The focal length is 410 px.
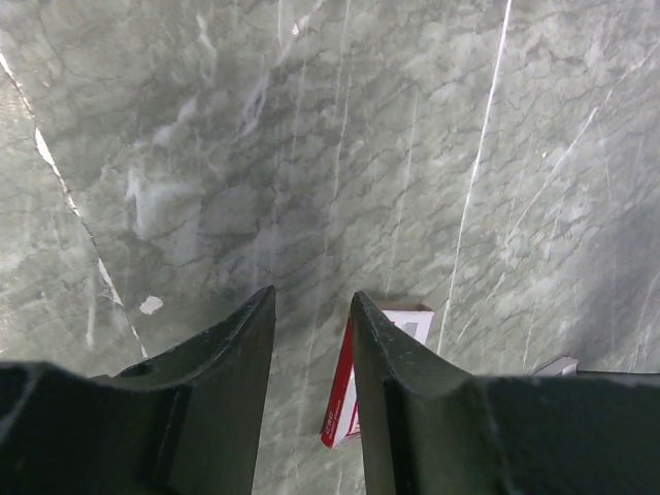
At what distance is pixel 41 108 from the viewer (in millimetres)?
109

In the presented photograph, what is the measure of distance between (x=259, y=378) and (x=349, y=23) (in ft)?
0.410

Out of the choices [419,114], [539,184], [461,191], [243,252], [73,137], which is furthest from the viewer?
[539,184]

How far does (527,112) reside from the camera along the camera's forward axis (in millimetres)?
197

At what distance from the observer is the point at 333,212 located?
0.528 ft

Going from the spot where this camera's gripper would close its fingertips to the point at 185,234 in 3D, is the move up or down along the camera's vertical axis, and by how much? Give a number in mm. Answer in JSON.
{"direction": "up", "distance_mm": 23}

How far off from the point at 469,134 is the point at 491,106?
0.017 m

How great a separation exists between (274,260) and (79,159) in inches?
2.79

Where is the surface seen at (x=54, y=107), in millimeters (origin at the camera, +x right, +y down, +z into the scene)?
(-76, -39, 110)

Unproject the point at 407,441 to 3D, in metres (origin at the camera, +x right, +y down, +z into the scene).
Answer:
(0.011, 0.026, 0.054)

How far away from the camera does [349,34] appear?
0.145m

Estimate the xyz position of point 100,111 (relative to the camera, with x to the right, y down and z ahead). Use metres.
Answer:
(-0.066, -0.040, 0.116)

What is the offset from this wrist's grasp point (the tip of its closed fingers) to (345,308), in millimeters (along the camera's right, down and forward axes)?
(13, 8, 26)

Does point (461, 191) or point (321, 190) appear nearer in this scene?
point (321, 190)

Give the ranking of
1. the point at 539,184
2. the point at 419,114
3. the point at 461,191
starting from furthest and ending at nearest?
the point at 539,184 > the point at 461,191 > the point at 419,114

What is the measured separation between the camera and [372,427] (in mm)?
78

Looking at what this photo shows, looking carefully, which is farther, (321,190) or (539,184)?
(539,184)

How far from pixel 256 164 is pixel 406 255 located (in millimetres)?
81

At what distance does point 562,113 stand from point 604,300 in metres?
0.148

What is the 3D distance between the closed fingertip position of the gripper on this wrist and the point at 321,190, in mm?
41

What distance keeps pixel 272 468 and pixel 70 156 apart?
0.149 m

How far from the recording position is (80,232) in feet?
0.398

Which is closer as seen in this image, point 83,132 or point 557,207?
point 83,132

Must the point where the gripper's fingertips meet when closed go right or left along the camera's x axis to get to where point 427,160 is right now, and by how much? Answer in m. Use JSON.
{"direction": "right", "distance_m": 0.049}

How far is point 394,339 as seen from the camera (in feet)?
0.317

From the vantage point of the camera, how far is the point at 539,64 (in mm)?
193

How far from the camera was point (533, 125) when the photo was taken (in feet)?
0.662
